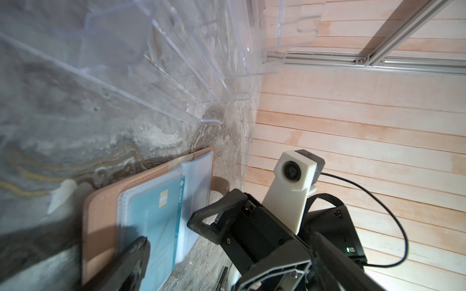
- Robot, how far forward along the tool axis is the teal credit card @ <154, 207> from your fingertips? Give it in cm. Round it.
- roughly 2cm
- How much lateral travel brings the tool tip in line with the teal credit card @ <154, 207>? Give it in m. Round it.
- left: 0.05m
